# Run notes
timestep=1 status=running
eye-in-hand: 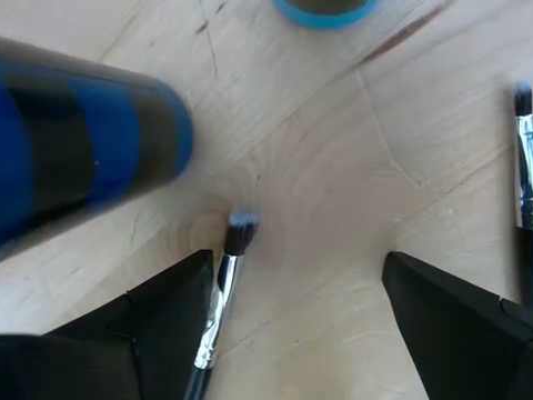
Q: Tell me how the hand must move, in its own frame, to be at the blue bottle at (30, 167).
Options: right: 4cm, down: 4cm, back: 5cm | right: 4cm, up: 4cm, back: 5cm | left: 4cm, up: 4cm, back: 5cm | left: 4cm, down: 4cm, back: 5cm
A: left: 4cm, up: 4cm, back: 5cm
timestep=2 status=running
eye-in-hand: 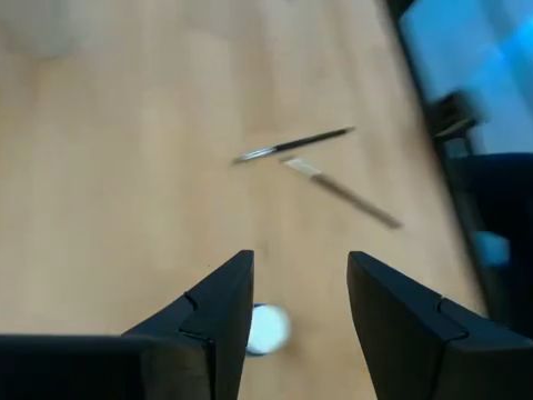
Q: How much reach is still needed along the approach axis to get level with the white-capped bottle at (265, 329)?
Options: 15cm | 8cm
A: 8cm
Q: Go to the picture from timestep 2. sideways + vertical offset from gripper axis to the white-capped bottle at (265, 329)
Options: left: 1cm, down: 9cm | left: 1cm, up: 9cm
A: left: 1cm, down: 9cm
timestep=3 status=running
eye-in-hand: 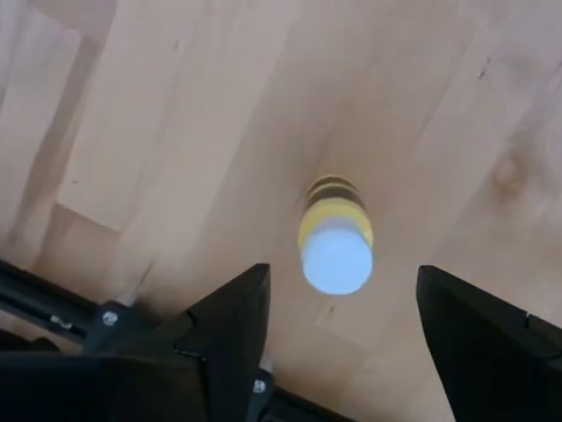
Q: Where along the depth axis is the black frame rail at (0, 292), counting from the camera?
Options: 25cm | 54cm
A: 25cm
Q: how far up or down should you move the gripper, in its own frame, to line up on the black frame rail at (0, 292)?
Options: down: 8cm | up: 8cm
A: down: 8cm
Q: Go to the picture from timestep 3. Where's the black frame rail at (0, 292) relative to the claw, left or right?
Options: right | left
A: left
